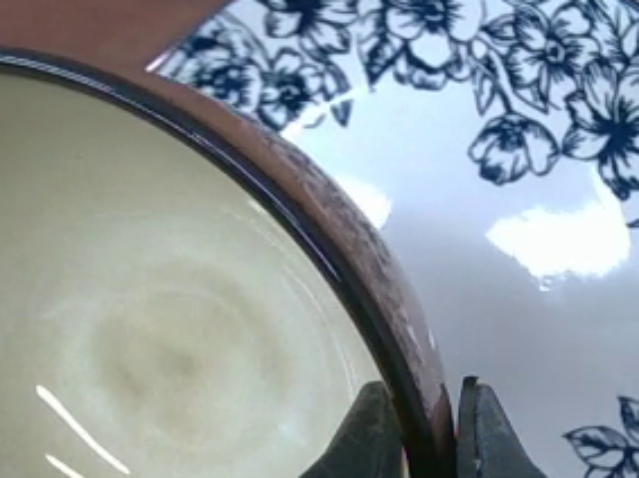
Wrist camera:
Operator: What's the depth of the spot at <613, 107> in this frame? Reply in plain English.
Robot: 0.244m or so.
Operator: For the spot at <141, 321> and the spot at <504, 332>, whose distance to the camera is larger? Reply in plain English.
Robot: The more distant is the spot at <504, 332>.
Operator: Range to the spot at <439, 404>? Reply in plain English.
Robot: Looks like 0.125m.
